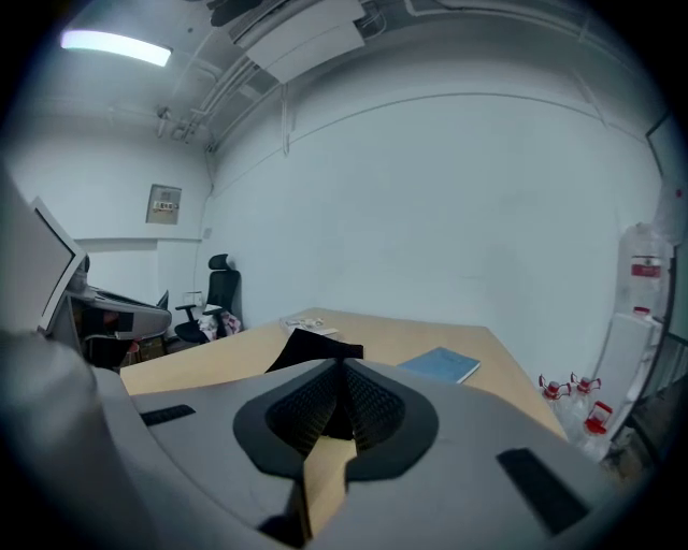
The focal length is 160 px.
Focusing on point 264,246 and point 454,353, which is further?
point 264,246

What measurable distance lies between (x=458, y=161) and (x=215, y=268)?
224.4 cm

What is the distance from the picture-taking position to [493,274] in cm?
59.5

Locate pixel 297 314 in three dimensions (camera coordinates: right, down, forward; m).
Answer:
(-0.264, 0.203, 0.906)

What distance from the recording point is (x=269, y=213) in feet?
4.15

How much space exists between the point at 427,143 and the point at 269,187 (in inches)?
49.68

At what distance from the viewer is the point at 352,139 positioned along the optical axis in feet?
2.88

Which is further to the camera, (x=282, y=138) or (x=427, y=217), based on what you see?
(x=282, y=138)

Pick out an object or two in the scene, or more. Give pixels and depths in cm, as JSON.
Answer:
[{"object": "bag", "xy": [314, 349], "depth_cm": 46.2}]

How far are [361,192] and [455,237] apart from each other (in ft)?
1.86

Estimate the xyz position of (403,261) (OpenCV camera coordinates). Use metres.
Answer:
(0.312, -0.090, 0.802)

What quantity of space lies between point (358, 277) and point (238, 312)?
1.45 m

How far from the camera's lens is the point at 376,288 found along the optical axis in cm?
87.8

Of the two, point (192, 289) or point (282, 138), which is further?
point (192, 289)

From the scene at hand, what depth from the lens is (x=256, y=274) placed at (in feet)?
4.55

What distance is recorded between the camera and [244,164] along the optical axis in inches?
56.81

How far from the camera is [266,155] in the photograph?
1269mm

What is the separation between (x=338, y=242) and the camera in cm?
97.6
